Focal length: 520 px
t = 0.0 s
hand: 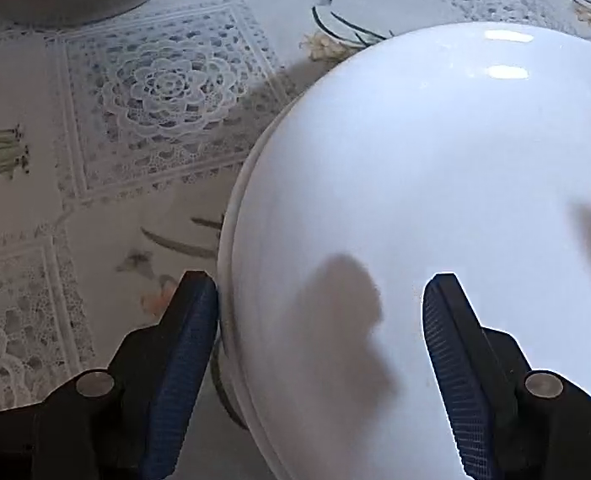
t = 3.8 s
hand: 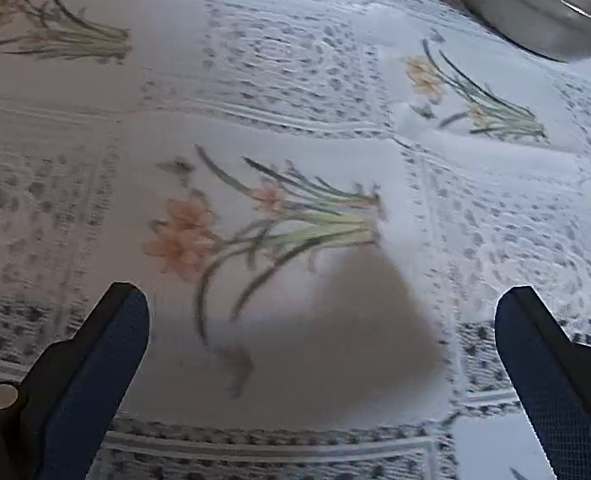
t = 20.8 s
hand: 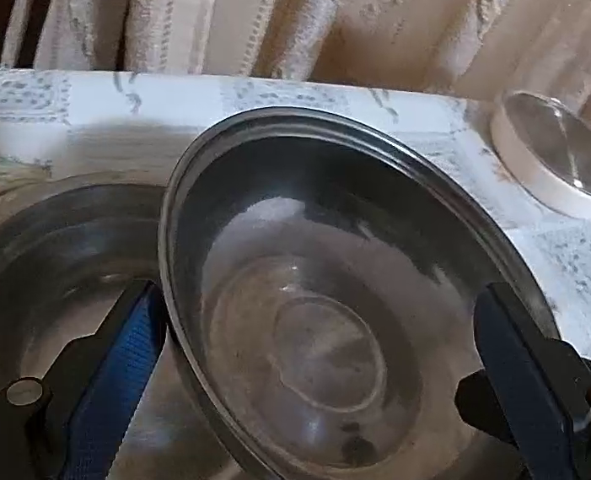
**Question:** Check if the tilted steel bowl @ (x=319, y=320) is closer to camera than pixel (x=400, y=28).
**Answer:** Yep.

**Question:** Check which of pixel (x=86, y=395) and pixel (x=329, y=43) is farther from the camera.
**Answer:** Pixel (x=329, y=43).

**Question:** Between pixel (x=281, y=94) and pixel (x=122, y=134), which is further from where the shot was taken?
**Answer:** Pixel (x=281, y=94).

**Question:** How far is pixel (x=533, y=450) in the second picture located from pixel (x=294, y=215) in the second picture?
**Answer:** 10.9 cm.

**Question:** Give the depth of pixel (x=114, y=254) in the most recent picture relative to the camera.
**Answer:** 20.2 cm.

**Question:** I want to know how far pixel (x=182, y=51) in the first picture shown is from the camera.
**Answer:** 21.3 cm.

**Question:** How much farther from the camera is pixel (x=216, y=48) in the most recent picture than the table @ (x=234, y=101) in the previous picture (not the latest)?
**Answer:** 31.9 cm.

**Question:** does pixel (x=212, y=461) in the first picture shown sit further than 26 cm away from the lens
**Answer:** Nope.

